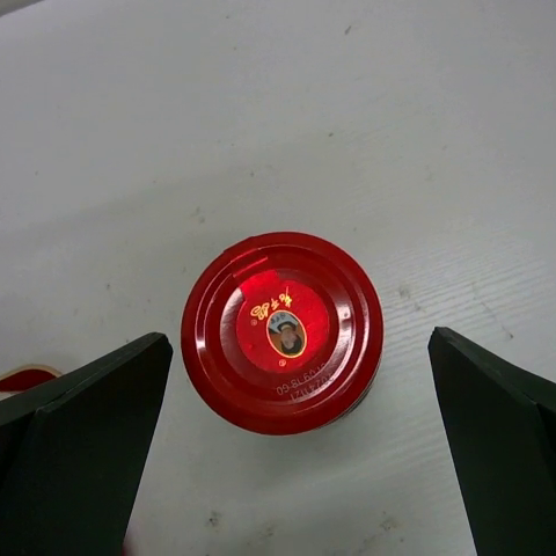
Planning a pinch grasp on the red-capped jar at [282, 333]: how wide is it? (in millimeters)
64 mm

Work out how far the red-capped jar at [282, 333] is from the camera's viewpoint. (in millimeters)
143 mm

